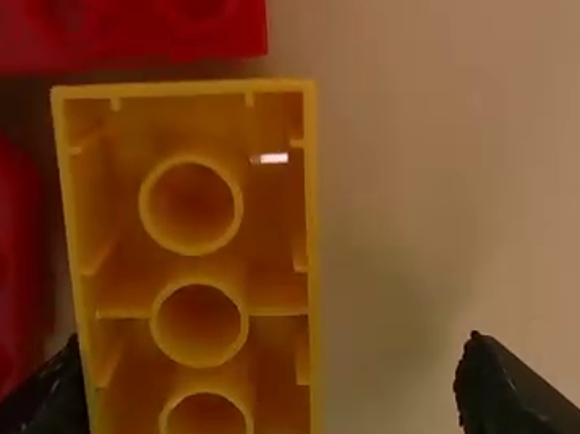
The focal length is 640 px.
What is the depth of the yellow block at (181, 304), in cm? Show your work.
True size ≈ 3.1 cm
Endpoints: (75, 306), (316, 302)
Apparent size = √((316 - 75)² + (306 - 302)²) = 241 px
Distance = focal length · true size / apparent size = 640 · 3.1 / 241 = 8.2 cm
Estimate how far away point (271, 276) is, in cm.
8.7
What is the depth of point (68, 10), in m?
0.079
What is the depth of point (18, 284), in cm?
8.8
